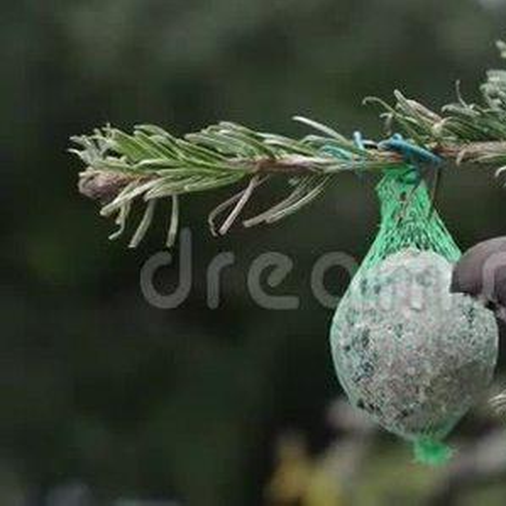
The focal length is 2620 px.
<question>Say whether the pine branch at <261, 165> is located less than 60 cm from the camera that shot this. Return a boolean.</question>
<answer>False</answer>
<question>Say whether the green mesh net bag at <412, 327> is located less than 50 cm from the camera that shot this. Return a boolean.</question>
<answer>False</answer>
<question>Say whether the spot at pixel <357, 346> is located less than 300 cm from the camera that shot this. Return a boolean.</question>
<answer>True</answer>
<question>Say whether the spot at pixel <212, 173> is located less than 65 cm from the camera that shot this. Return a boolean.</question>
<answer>False</answer>
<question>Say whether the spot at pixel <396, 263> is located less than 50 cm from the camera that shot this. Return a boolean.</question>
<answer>False</answer>
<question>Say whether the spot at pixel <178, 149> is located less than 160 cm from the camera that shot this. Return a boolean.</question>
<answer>True</answer>
